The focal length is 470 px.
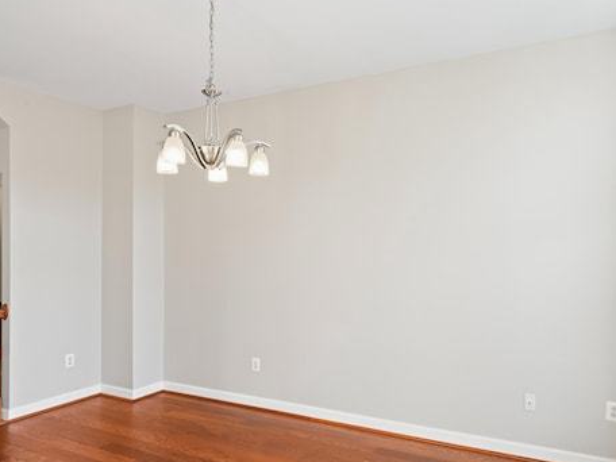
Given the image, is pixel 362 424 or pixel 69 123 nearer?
pixel 362 424

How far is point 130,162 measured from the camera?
4.37 metres

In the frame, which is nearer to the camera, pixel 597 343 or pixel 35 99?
pixel 597 343

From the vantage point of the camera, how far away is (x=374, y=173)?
3537 millimetres

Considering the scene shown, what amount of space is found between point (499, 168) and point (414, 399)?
1.71 m

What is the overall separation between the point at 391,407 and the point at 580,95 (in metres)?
2.42

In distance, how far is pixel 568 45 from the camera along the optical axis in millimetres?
2943

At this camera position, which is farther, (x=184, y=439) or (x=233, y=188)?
(x=233, y=188)

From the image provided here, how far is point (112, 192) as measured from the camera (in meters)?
4.47

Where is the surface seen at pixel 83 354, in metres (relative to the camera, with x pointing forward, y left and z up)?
(4.34, 2.06, -1.14)

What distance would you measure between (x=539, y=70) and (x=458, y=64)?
524 millimetres

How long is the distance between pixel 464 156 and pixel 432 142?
0.80 feet

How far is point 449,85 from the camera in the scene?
10.8 ft

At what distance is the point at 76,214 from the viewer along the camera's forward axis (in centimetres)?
432

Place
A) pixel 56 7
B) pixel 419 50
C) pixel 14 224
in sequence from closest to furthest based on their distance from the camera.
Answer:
pixel 56 7 < pixel 419 50 < pixel 14 224

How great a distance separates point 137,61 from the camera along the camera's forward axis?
11.2 ft

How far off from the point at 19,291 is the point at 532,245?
12.8 feet

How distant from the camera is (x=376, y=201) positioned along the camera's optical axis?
3521mm

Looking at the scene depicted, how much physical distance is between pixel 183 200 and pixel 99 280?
43.0 inches

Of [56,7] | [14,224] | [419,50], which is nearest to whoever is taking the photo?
[56,7]

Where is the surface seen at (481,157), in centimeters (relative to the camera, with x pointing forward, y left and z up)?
(316, -116, 49)

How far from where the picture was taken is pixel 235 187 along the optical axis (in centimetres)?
418

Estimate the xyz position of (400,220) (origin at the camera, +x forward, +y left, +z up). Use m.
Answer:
(3.42, -0.67, 0.07)
